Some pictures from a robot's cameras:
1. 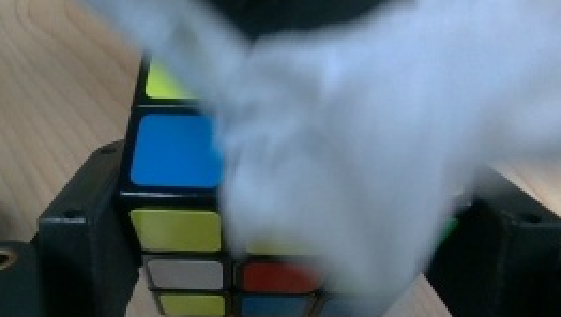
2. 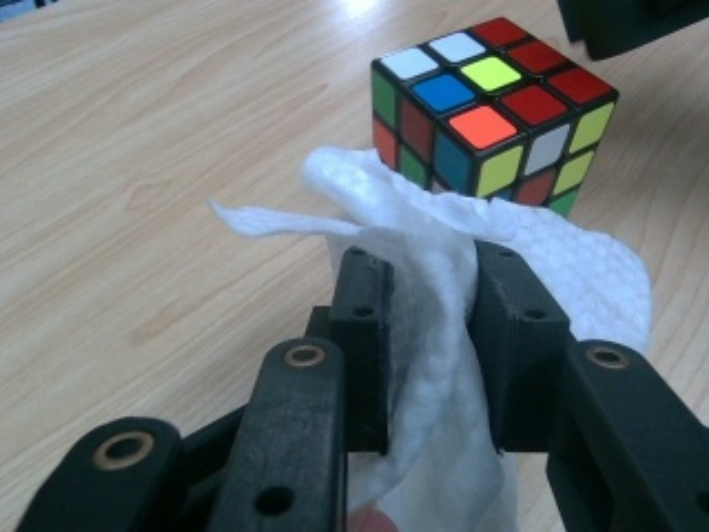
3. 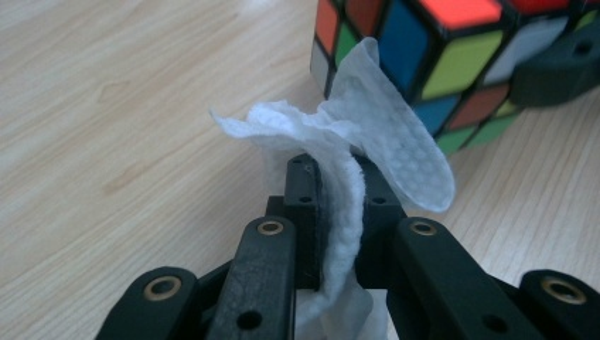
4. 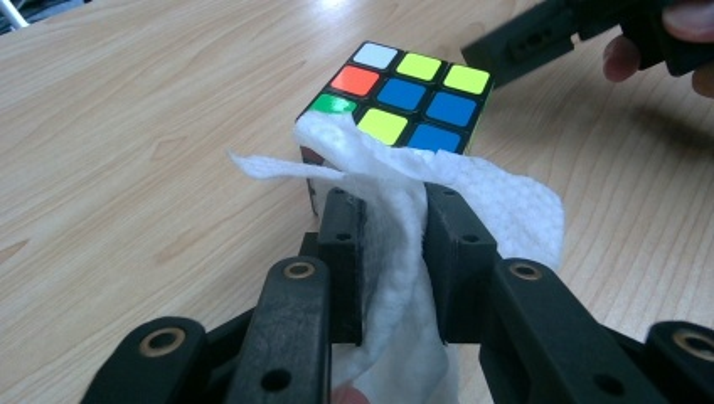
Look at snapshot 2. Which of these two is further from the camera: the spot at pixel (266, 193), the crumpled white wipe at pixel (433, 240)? The spot at pixel (266, 193).
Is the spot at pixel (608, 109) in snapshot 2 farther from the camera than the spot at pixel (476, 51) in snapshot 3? Yes.
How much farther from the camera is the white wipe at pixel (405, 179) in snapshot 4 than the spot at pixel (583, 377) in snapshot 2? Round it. 3 centimeters.
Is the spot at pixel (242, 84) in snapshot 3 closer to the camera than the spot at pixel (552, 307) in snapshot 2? No.
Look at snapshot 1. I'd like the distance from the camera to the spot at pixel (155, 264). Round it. 8 centimeters.
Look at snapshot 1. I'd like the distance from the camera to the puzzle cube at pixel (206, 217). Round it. 7 centimeters.
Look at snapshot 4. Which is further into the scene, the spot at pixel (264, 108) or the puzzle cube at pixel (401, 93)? The spot at pixel (264, 108).
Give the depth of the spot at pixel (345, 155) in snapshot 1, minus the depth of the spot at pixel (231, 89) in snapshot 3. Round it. -12 centimeters.
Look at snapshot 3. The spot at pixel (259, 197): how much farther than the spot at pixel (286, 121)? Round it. 5 centimeters.
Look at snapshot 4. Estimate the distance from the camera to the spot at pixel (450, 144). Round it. 12 centimeters.
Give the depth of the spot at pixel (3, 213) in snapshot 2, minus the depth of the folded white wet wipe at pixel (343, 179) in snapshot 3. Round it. 12 centimeters.
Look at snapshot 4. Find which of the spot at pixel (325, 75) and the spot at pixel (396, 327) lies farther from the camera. The spot at pixel (325, 75).
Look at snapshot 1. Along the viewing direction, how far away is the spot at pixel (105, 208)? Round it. 6 centimeters.
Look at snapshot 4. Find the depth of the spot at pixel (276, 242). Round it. 16 centimeters.
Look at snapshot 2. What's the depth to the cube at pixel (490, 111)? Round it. 13 centimeters.
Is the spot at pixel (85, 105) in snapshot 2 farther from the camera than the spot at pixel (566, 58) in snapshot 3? Yes.
